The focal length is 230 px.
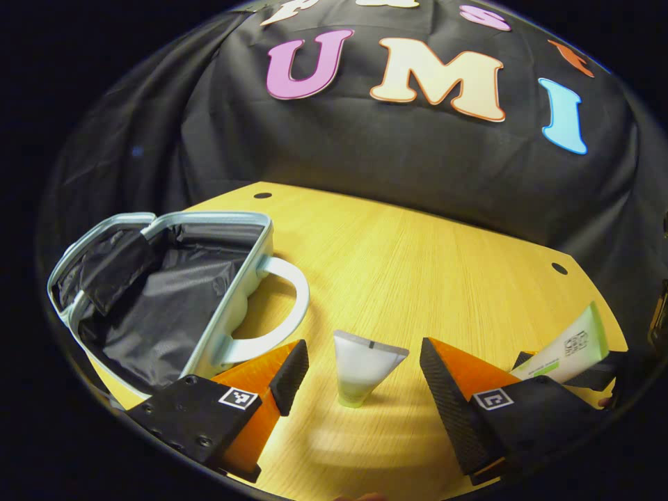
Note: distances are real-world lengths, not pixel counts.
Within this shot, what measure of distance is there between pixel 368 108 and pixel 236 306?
0.581 metres

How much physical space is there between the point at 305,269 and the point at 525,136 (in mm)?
627

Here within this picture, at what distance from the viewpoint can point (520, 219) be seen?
17.74 inches

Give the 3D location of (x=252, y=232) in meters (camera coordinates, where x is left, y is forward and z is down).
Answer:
(0.122, 0.317, -0.031)

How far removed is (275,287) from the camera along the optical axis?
0.931 ft

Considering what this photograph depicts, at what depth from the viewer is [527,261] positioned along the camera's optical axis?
0.375 m

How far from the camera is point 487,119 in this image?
0.358m

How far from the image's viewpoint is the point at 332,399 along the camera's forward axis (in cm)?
15.4

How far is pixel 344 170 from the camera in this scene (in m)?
0.607

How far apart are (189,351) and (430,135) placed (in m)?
0.653

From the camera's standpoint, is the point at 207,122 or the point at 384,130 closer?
the point at 384,130

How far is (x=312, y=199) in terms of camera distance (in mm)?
618

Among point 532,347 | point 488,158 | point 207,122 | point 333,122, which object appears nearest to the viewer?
point 532,347

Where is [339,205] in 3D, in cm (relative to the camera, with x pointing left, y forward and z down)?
(-1.4, 58.4, -13.6)

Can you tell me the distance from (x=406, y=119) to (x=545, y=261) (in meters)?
0.551

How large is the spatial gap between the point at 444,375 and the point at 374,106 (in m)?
0.625

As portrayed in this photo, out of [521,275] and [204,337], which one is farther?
[521,275]

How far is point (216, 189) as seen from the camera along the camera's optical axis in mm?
854

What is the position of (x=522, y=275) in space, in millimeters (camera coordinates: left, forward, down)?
(-371, 323, 57)

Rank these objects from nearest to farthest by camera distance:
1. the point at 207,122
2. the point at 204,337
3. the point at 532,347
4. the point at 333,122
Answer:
the point at 204,337 → the point at 532,347 → the point at 333,122 → the point at 207,122

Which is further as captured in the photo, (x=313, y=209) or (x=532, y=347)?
(x=313, y=209)

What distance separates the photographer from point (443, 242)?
430mm

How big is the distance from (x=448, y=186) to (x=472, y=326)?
0.432 metres
